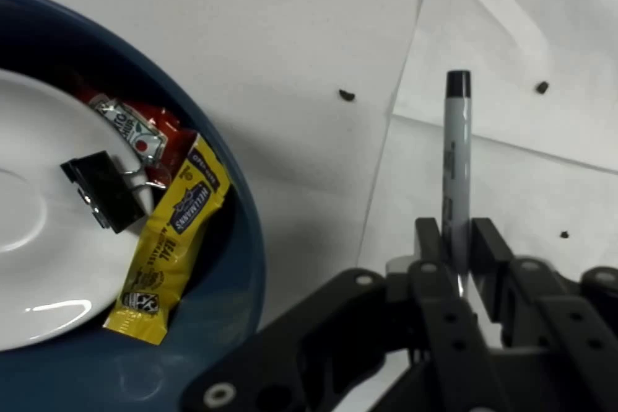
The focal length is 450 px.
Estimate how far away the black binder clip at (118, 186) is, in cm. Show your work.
True span ≈ 3.3 cm
Edge pixels: (96, 152), (140, 218)
Span in pixels = √((140 − 96)² + (218 − 152)²) = 79 px
Distance = focal length × true span ÷ span in pixels = 450 × 3.3 ÷ 79 = 18.8 cm
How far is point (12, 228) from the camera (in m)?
0.204
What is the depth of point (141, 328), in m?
0.220
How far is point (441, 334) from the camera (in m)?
0.092
